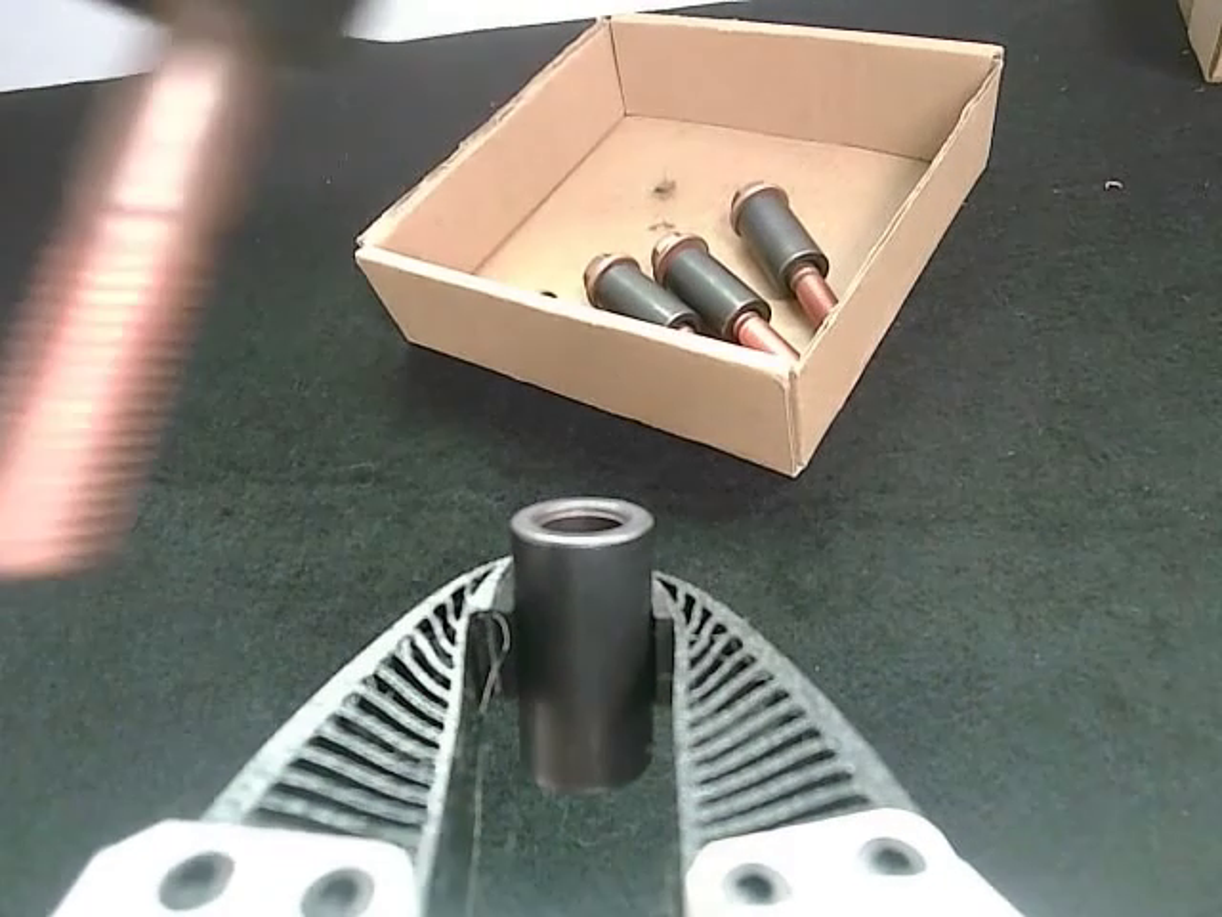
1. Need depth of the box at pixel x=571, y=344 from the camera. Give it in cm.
24.2 cm
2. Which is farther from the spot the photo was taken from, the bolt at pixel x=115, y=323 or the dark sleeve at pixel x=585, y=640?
The bolt
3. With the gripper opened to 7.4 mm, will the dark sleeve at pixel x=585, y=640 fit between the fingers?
No
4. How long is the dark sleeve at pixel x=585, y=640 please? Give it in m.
0.039 m
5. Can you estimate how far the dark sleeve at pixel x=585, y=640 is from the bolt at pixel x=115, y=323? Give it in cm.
33.2 cm
